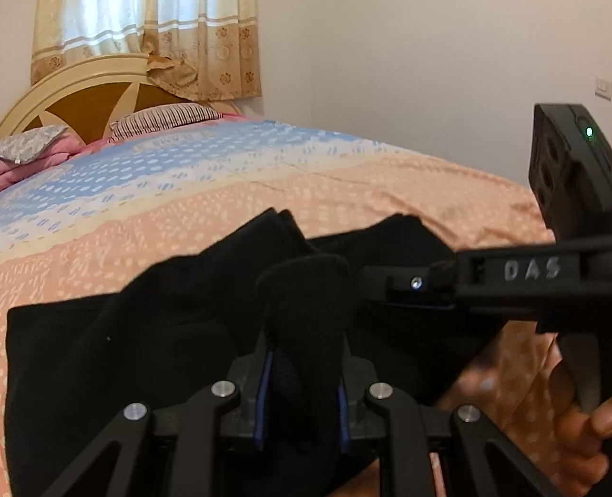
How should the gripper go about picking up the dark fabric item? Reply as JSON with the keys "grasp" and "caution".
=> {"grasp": "pinch a raised fold of the cloth between the jaws and lift slowly", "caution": "avoid catching the bedding underneath"}
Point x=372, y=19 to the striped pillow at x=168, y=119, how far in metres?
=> ~1.29 m.
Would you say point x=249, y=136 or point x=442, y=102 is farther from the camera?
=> Point x=442, y=102.
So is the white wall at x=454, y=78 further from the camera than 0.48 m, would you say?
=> Yes.
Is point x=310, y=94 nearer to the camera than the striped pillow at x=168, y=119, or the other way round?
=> The striped pillow at x=168, y=119.
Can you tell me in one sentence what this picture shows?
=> A hand-held gripper is pinching a black garment lying on a bed with a colorful patterned cover, in a room with pale walls and a curtained window.
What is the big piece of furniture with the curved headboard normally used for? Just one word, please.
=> Sleeping
